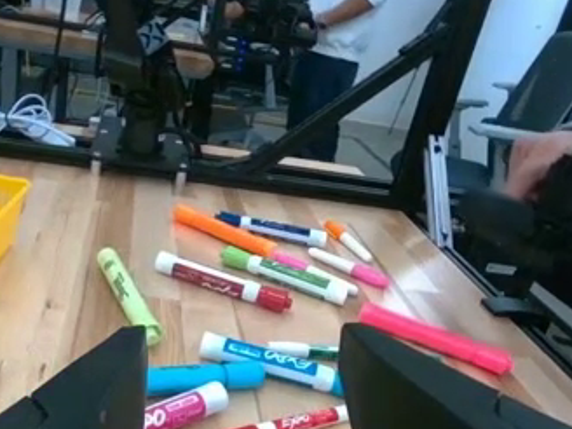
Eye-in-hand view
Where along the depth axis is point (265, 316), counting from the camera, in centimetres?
46.2 centimetres

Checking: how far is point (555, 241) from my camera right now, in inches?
16.0 inches

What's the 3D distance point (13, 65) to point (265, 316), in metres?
1.872 metres

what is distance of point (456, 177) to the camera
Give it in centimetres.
232.2 centimetres

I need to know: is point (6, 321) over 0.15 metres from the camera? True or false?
True

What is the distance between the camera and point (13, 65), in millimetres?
1941 millimetres

